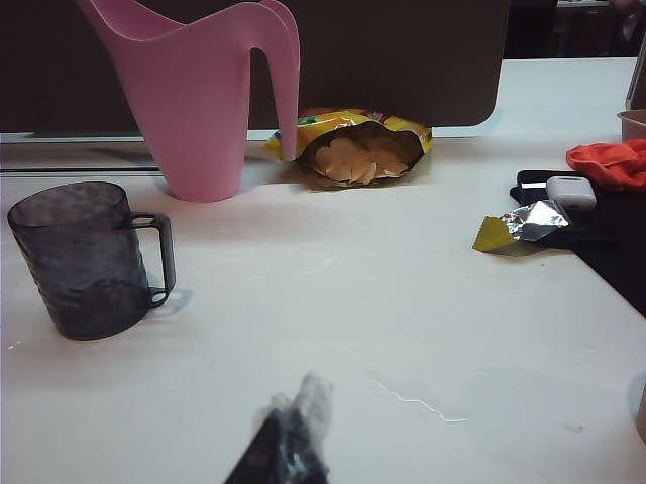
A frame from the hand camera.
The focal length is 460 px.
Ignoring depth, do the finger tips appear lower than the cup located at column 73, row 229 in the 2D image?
Yes
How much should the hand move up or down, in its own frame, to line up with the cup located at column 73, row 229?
6.9 cm down
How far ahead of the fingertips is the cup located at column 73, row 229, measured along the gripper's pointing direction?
About 19.4 cm
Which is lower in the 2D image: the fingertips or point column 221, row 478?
Point column 221, row 478
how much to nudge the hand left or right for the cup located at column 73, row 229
16.2 cm left
